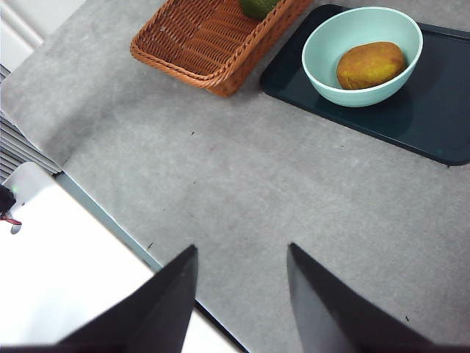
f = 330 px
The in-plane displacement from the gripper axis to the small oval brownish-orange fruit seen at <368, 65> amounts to 5 inches to the right and 2 inches up.
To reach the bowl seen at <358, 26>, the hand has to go right.
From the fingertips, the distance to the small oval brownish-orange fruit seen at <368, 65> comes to 12 inches.
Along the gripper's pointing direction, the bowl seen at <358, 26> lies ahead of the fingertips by 13 inches.
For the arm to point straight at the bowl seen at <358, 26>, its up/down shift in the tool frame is 4 inches up.
